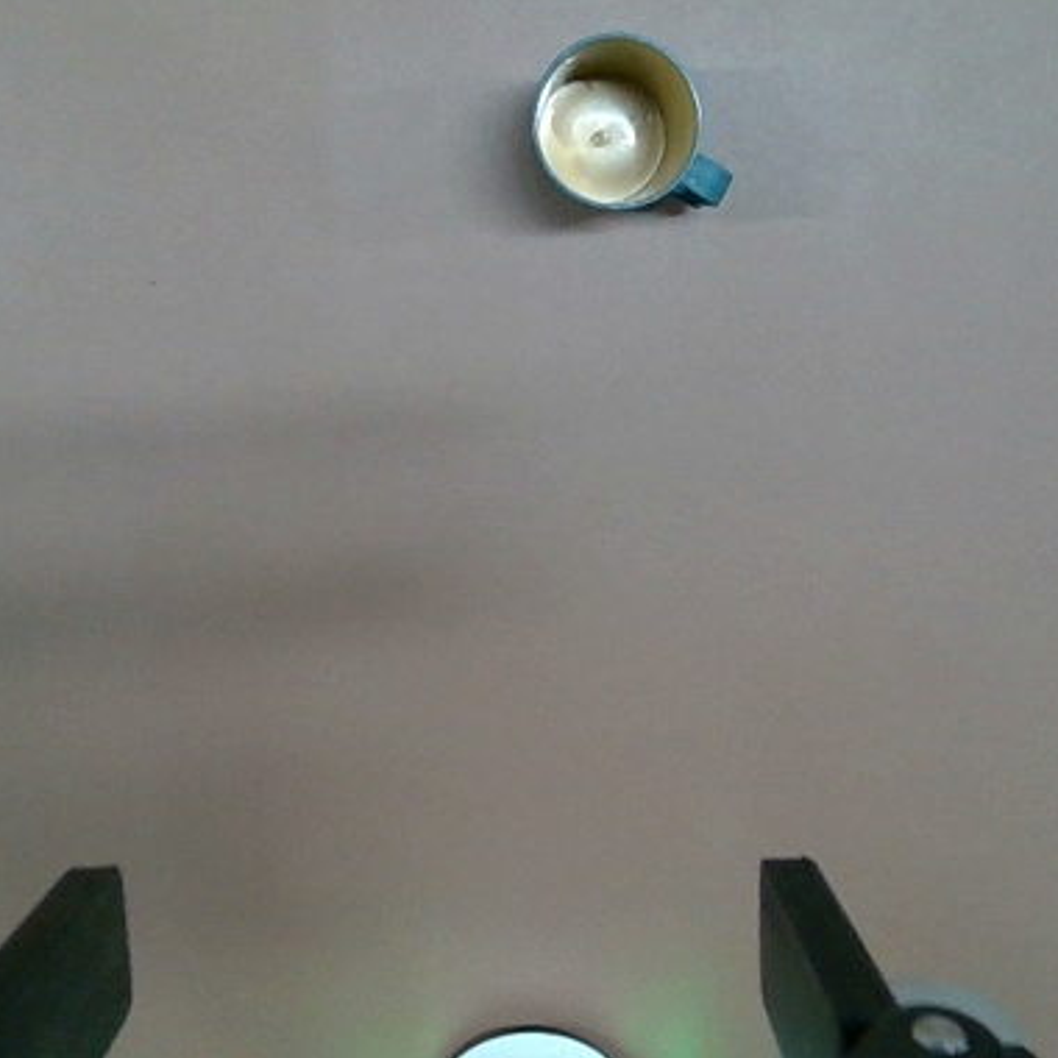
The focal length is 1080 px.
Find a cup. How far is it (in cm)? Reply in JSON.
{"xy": [613, 118], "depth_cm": 60.3}
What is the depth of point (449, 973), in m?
0.728
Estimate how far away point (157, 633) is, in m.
0.672
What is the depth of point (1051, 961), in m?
0.727
